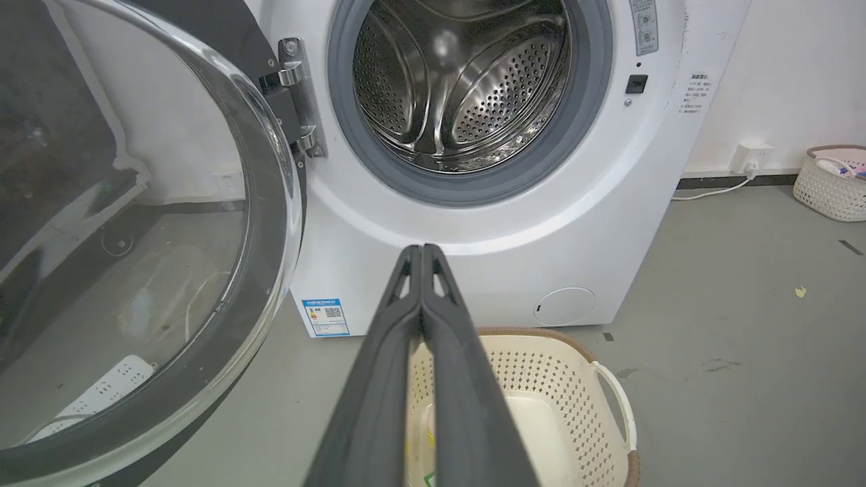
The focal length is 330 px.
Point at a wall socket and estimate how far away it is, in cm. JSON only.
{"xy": [753, 151], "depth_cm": 96.7}
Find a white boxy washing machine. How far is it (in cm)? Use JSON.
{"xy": [380, 166], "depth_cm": 46.0}
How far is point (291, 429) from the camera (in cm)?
55.6
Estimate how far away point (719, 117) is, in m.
0.936
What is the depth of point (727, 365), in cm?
60.2
